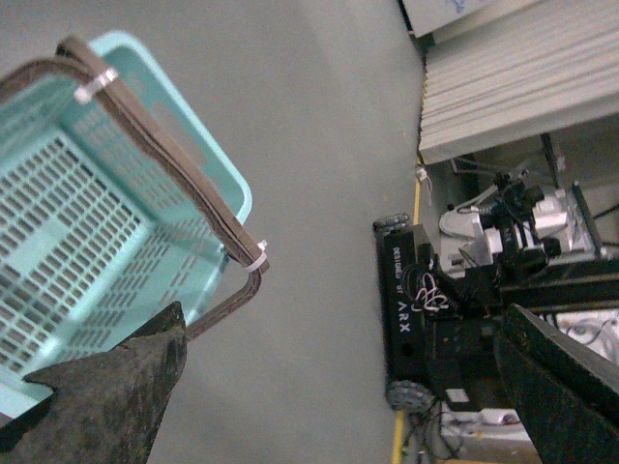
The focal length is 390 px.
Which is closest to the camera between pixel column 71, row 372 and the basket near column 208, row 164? pixel column 71, row 372
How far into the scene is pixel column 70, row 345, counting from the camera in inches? roughly 20.4 in
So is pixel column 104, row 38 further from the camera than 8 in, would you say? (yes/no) yes
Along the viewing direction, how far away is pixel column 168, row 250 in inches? roughly 22.6 in
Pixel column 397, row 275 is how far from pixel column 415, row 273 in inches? roughly 2.8 in
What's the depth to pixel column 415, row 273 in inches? roughly 55.6 in
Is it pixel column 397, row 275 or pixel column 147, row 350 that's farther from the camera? pixel column 397, row 275
